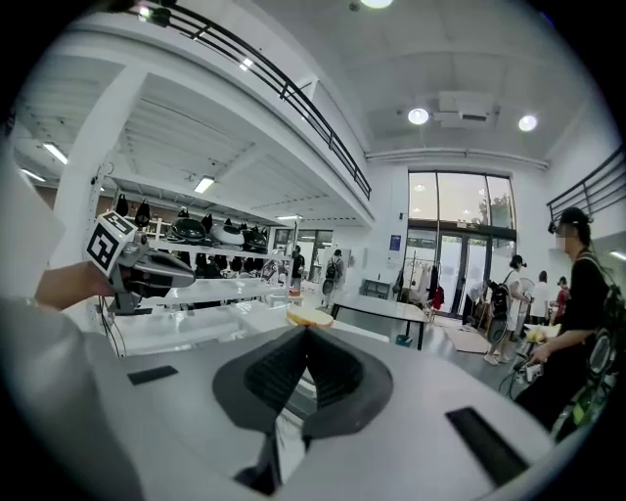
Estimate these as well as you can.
Depth of the bread seen at (309, 318) from the viewer? Use a full sentence.
In this image, the depth of the bread seen at (309, 318) is roughly 44 centimetres.
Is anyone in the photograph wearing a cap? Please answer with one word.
Yes
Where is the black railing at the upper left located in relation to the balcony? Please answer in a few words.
Along the balcony's edge.
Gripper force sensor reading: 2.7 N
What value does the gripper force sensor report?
The gripper force sensor reports 2.7 N.
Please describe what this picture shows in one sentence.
A wide-angle view from a gripper with dark jaws shows a large, bright indoor space with white tables, shelving, an upper level with a railing, tall windows and several people standing on the right.
